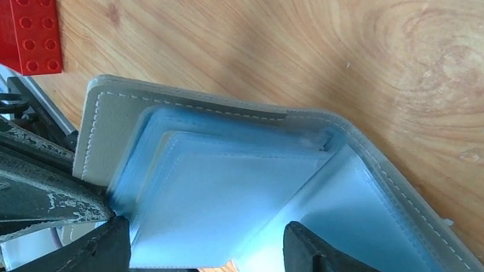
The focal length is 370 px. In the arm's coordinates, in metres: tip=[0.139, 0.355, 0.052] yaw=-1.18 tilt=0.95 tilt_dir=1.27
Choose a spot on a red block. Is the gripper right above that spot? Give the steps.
Red block: pixel (17, 8)
Where the gripper would land: (217, 220)
Offset right in the image ~ -0.216 m
Offset up in the image ~ 0.101 m
Image right, in the arm's axes = (cos(yaw), sin(yaw)) = (cos(-1.18), sin(-1.18)) = (0.381, -0.925)
Image up, in the arm's axes = (-sin(yaw), cos(yaw)) = (0.925, 0.381)
Move = offset right * image right + offset up * image up = -0.216 * (0.381, -0.925) + 0.101 * (0.925, 0.381) = (0.011, 0.238) m
Target = tip + move = (0.139, 0.355) + (0.011, 0.238) = (0.150, 0.593) m
Distance to move = sqrt(0.011**2 + 0.238**2) = 0.238 m
Lined up (within 0.02 m)? 0.238 >= 0.02, so no
